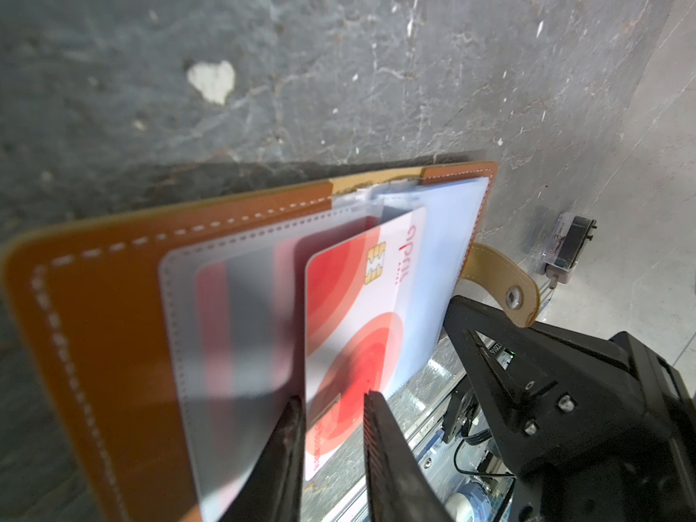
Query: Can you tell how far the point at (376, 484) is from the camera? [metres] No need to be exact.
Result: 0.07 m
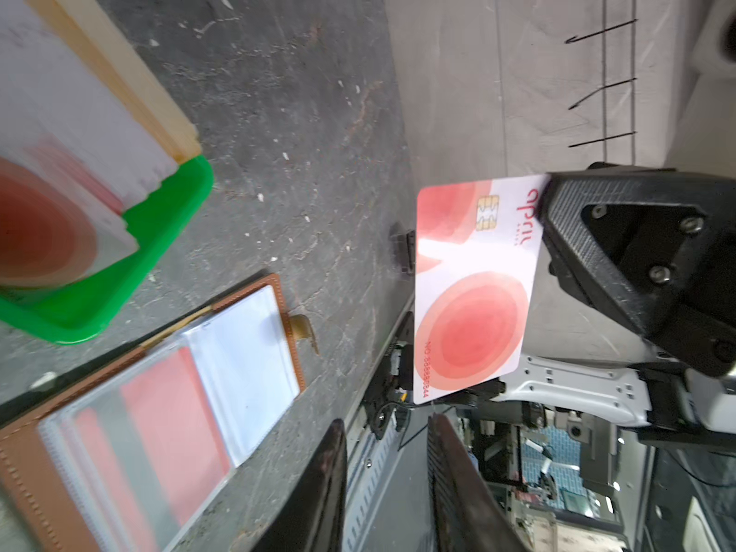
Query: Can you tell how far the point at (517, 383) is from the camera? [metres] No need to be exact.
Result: 0.39 m
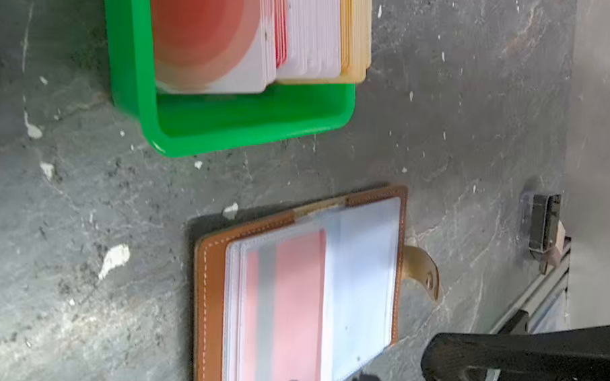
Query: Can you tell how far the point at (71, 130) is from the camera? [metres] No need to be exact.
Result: 0.15 m
